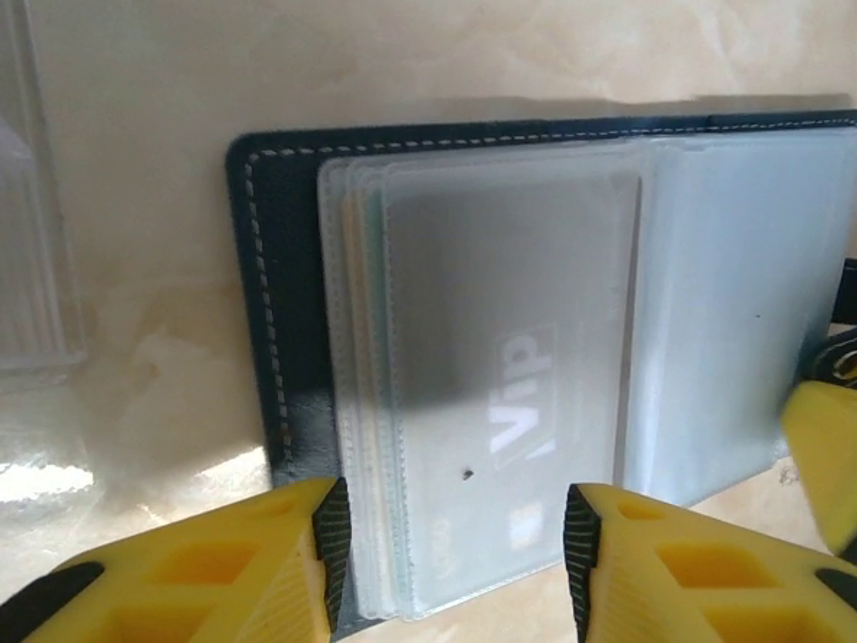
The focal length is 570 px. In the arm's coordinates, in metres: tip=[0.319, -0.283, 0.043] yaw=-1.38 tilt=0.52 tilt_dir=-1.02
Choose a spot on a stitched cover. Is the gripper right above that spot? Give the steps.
Stitched cover: pixel (268, 312)
Spot straight below the gripper: (412, 455)
Error right in the image ≈ -0.024 m
Error up in the image ≈ 0.030 m
Image right, in the arm's axes = (cos(yaw), sin(yaw)) = (cos(-1.38), sin(-1.38)) = (0.190, -0.982)
Image up, in the arm's axes = (-sin(yaw), cos(yaw)) = (0.982, 0.190)
Move = error right × image right + error up × image up = -0.024 × (0.190, -0.982) + 0.030 × (0.982, 0.190) = (0.025, 0.029) m
Target = tip + move = (0.319, -0.283) + (0.025, 0.029) = (0.344, -0.254) m
Length of the move = √(0.025² + 0.029²) = 0.038 m
Lined up (within 0.02 m)? 0.038 ≥ 0.02, so no
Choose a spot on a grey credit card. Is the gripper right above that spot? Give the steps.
Grey credit card: pixel (507, 325)
Spot straight below the gripper: (412, 455)
Error right in the image ≈ 0.020 m
Error up in the image ≈ 0.024 m
Image right, in the arm's axes = (cos(yaw), sin(yaw)) = (cos(-1.38), sin(-1.38)) = (0.190, -0.982)
Image up, in the arm's axes = (-sin(yaw), cos(yaw)) = (0.982, 0.190)
Move = error right × image right + error up × image up = 0.020 × (0.190, -0.982) + 0.024 × (0.982, 0.190) = (0.027, -0.015) m
Target = tip + move = (0.319, -0.283) + (0.027, -0.015) = (0.346, -0.298) m
Length of the move = √(0.027² + (-0.015)²) = 0.031 m
Lined up (within 0.02 m)? 0.031 ≥ 0.02, so no
